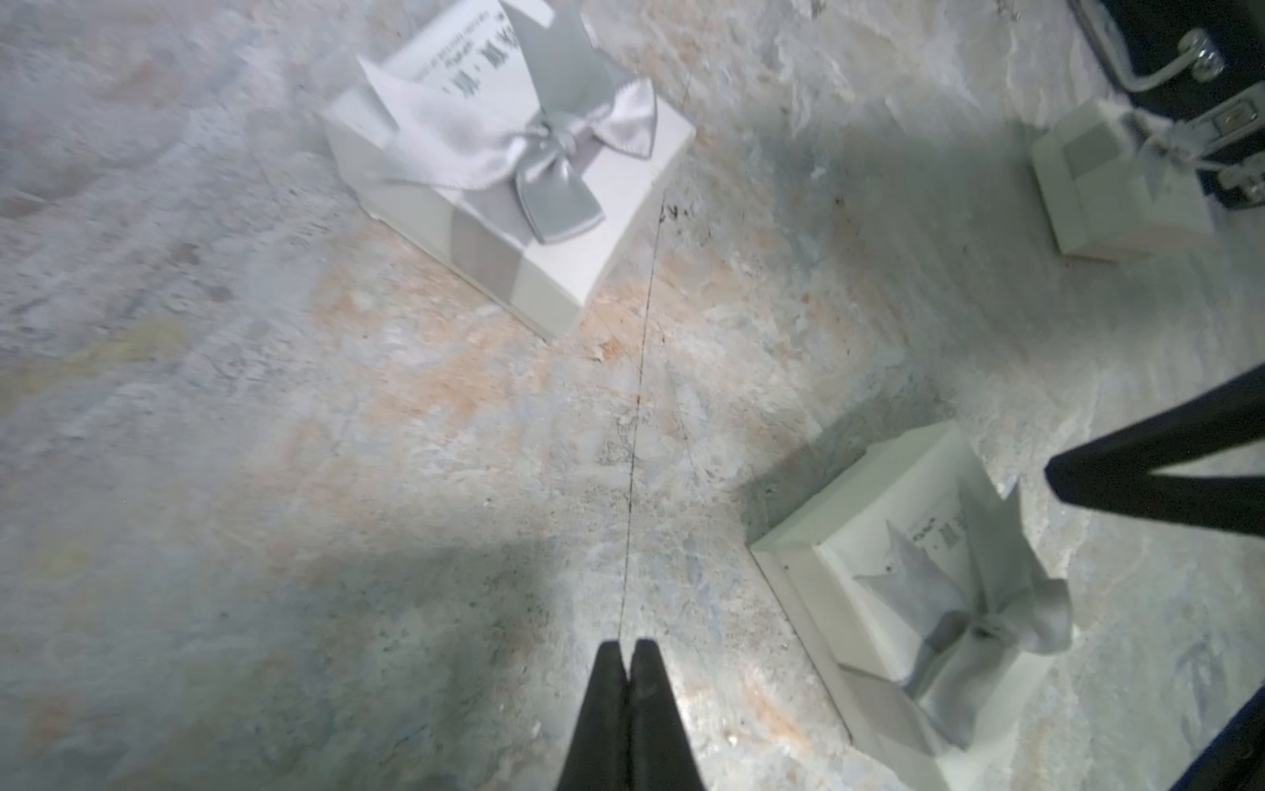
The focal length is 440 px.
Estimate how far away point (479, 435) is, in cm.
13.2
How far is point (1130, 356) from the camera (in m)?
0.257
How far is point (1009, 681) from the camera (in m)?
0.127
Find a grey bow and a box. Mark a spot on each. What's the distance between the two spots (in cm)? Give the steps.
Grey bow: at (458, 146), depth ~ 10.6 cm
Box: at (542, 278), depth ~ 11.5 cm
Offset across the image ~ 3.3 cm
Depth offset = 11.5 - 10.6 = 0.9 cm
Distance = sqrt(offset across the image**2 + depth offset**2) = sqrt(3.3**2 + 0.9**2) = 3.4 cm
